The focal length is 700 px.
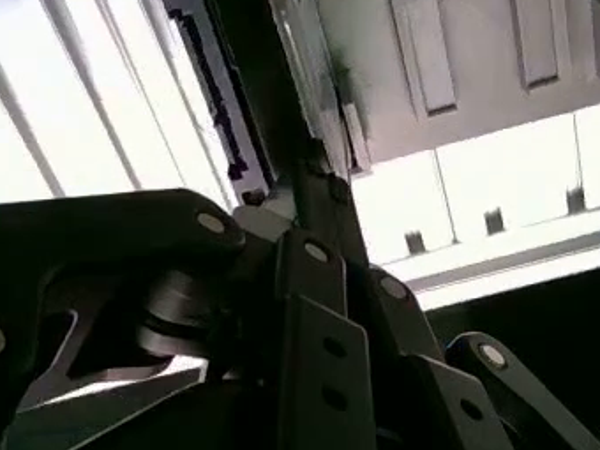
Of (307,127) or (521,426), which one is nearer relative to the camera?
(521,426)

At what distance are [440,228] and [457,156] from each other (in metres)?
0.040

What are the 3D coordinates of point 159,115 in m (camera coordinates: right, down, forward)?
(-0.065, -0.051, 0.322)

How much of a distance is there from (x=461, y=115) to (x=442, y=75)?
0.082ft

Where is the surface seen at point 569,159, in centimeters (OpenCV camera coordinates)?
(12.6, -3.1, 33.6)

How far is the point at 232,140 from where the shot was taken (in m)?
0.163

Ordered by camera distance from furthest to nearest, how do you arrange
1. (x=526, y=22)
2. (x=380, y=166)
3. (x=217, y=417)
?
1. (x=380, y=166)
2. (x=526, y=22)
3. (x=217, y=417)

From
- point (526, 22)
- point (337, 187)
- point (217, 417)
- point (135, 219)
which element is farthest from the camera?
point (526, 22)

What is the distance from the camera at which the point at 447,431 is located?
0.290 feet

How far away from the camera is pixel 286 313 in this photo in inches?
3.83

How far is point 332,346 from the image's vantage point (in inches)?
3.78

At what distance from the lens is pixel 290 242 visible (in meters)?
0.120

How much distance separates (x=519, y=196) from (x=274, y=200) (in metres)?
0.216

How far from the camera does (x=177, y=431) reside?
0.256ft

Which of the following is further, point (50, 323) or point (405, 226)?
point (405, 226)

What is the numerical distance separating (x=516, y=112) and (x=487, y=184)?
4.1 centimetres

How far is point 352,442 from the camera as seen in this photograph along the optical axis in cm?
7.8

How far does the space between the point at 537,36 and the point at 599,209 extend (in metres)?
0.103

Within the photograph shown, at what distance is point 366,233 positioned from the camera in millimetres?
356

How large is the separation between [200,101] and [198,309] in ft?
0.729

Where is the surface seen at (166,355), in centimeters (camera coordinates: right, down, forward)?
(-2.1, 2.1, 11.0)

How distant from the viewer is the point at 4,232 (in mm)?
89

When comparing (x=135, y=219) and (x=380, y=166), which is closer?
(x=135, y=219)
